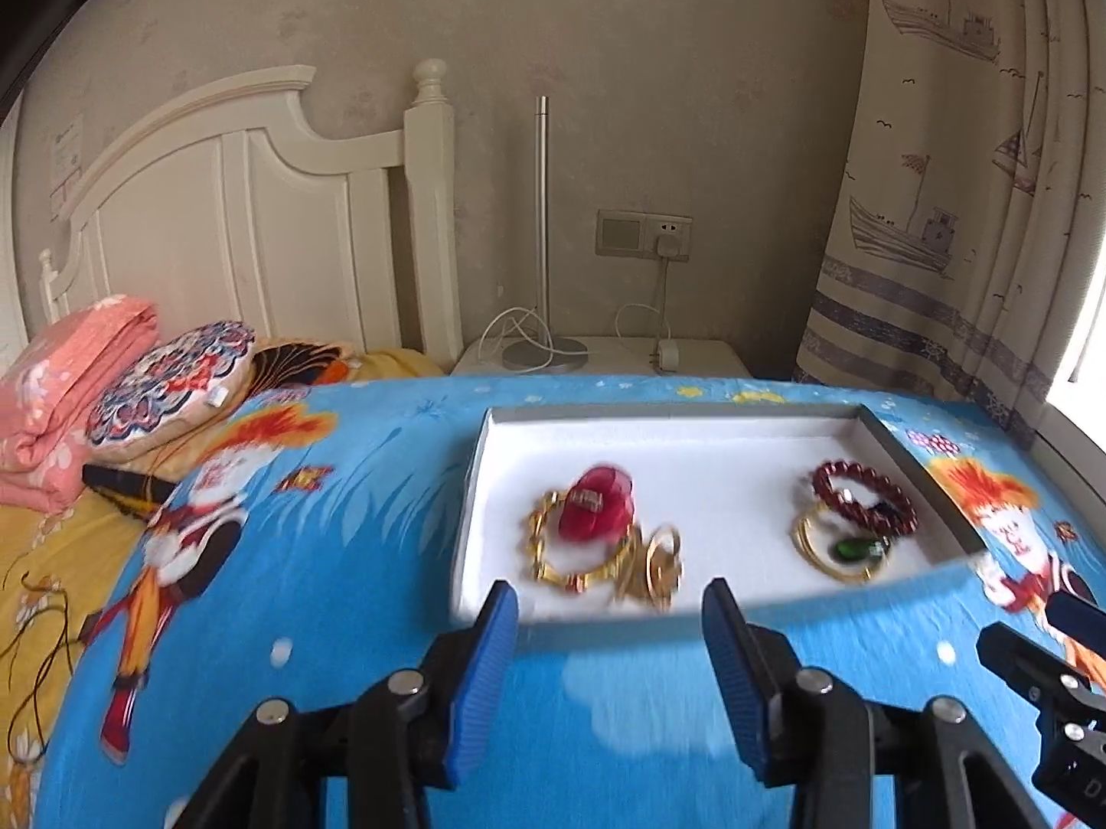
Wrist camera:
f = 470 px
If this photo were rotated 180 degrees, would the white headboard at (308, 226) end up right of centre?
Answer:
yes
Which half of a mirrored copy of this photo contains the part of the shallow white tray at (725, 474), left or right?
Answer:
left
